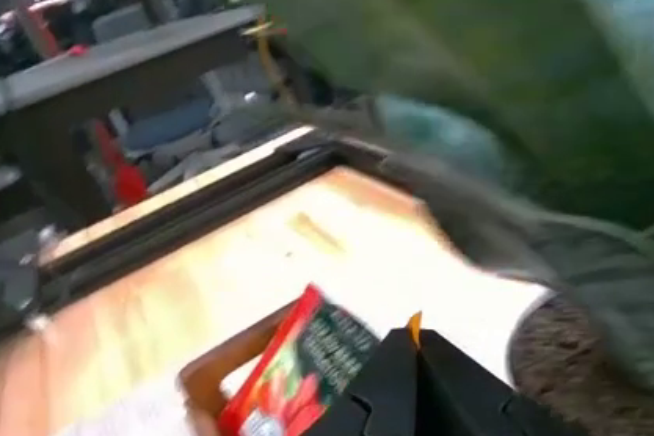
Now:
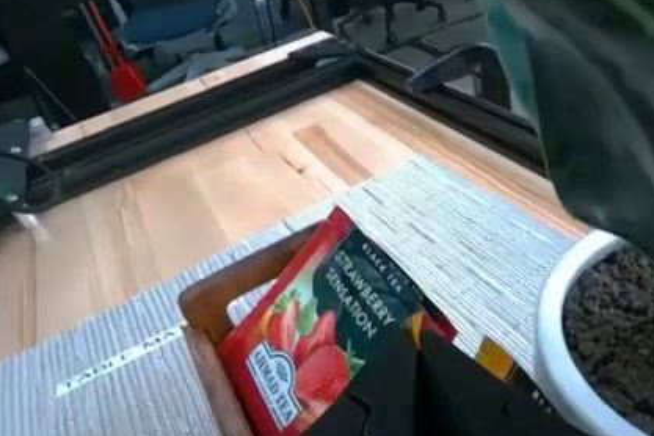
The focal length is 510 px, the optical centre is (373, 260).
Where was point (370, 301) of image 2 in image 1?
[344, 360]
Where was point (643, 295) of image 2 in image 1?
[574, 331]
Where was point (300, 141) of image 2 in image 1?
[287, 228]
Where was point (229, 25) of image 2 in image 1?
[223, 125]
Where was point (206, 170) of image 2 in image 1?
[201, 262]
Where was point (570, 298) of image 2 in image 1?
[515, 340]
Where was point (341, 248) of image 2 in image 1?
[316, 318]
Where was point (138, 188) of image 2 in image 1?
[140, 284]
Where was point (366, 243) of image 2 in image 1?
[336, 311]
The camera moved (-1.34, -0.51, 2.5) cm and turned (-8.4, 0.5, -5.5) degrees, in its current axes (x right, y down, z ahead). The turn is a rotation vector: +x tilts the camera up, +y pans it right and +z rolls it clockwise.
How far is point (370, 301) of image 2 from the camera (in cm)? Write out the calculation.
Match in image 1: (344, 360)
Lens distortion: small
Without the rotation = (344, 360) rotated by (8.4, -0.5, 5.5) degrees = (334, 281)
Parallax in x = 334 - 370 = -36 px
Pixels from centre = 334 - 373 = -39 px
Depth = (focal length * move right - pixels from centre * move ahead) / parallax = (510 * (-1.34) - (-39) * 2.5) / (-36) = (-683.4 - (-97.5)) / (-36) = -585.9 / (-36) = 16.3 cm
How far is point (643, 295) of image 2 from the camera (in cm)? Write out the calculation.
Match in image 1: (574, 331)
Lens distortion: small
Without the rotation = (574, 331) rotated by (8.4, -0.5, 5.5) degrees = (562, 274)
Parallax in x = 562 - 643 = -81 px
Pixels from centre = 562 - 373 = 189 px
Depth = (focal length * move right - pixels from centre * move ahead) / parallax = (510 * (-1.34) - 189 * 2.5) / (-81) = (-683.4 - 472.5) / (-81) = -1155.9 / (-81) = 14.3 cm
